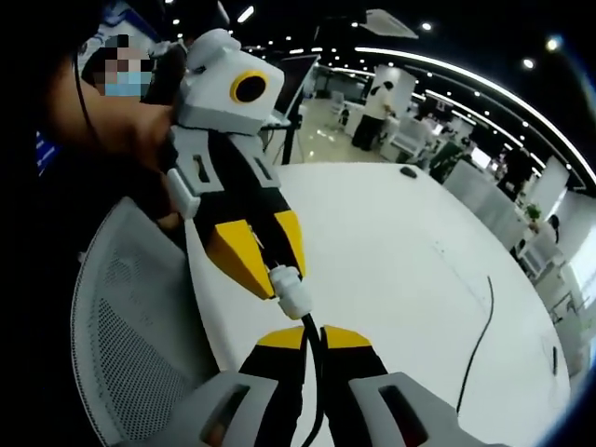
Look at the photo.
Given pixel (427,270) and pixel (386,95), return the one farther from the camera.
A) pixel (427,270)
B) pixel (386,95)
B
How far away does pixel (349,313) sit from the point where this was shot?
A) 306 millimeters
B) 147 millimeters
A
Which is closer: pixel (166,358), pixel (440,174)?
A) pixel (440,174)
B) pixel (166,358)
B
Work out how far pixel (455,324) is from the camera's viewpoint.
A) 307 millimeters
B) 518 millimeters
A
